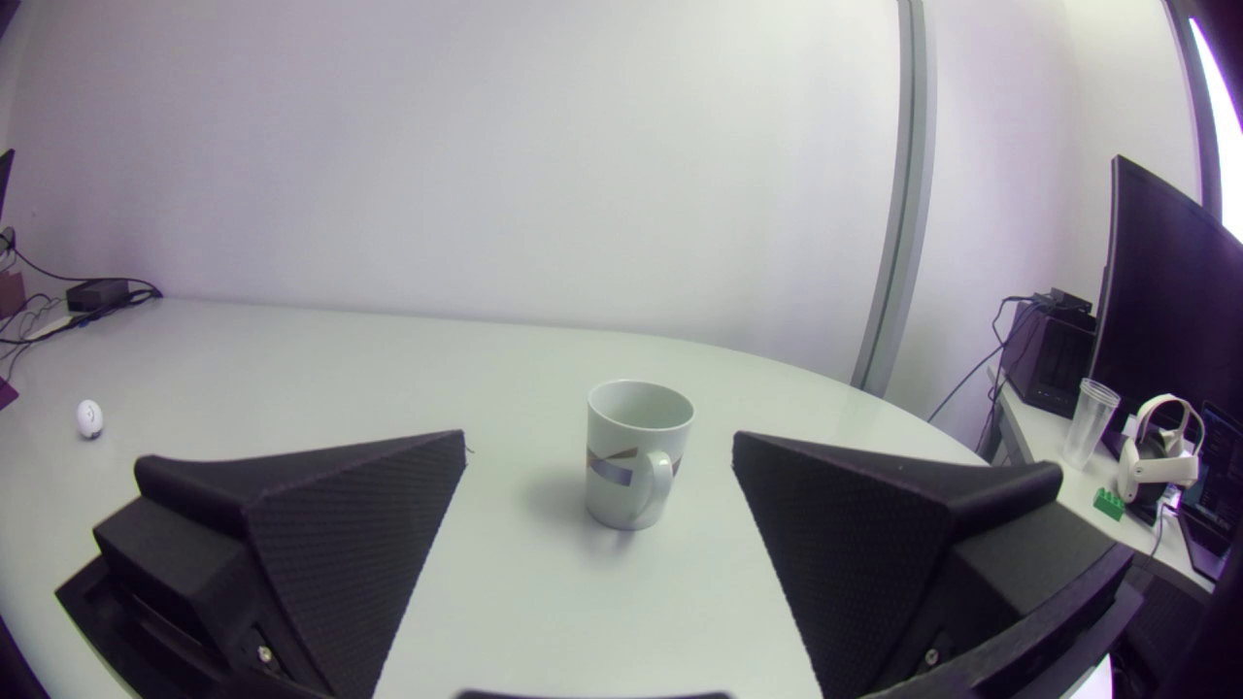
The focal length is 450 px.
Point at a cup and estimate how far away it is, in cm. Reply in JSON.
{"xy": [641, 414], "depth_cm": 36.4}
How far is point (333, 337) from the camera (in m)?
0.623
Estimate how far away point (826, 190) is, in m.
0.779
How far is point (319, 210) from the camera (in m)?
0.696
